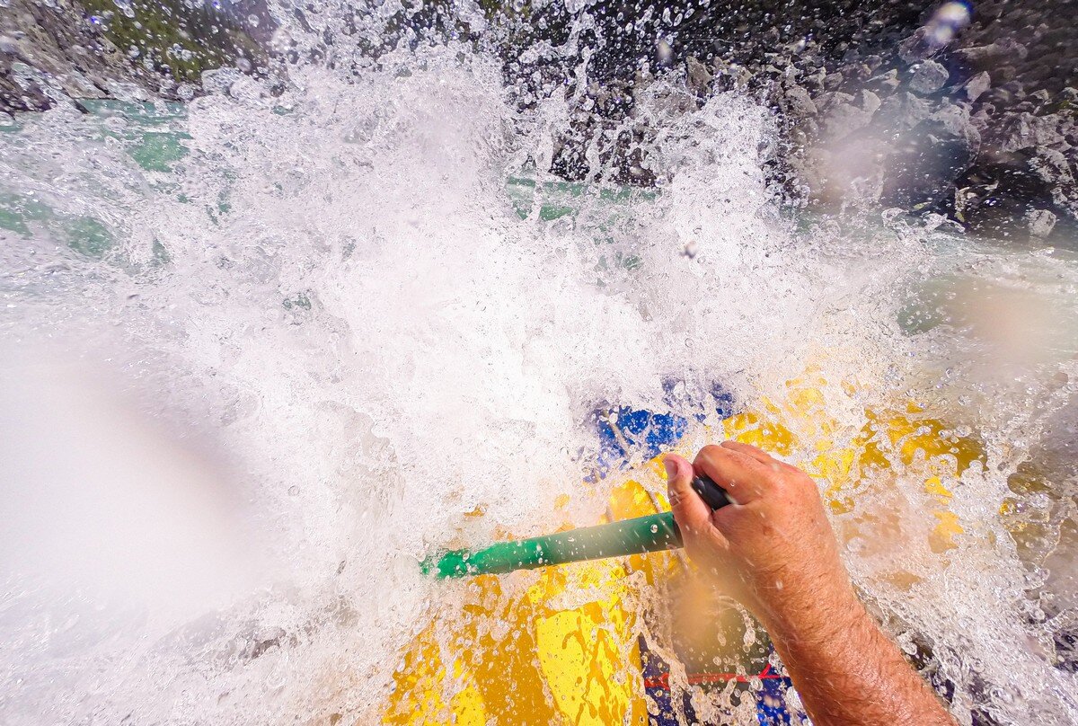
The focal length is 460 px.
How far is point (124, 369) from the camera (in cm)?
44.4
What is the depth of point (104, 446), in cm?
42.3
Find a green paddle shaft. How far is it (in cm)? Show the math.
Location: (572, 544)
Endpoints: (426, 574), (728, 503)
Span in the image = sqrt((728 - 426)^2 + (574 - 503)^2) = 310 px
True span ≈ 26.0 cm
Distance = focal length * true span / span in the image = 460 * 26.0 / 310 = 38.6 cm
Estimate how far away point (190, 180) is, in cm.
51.1
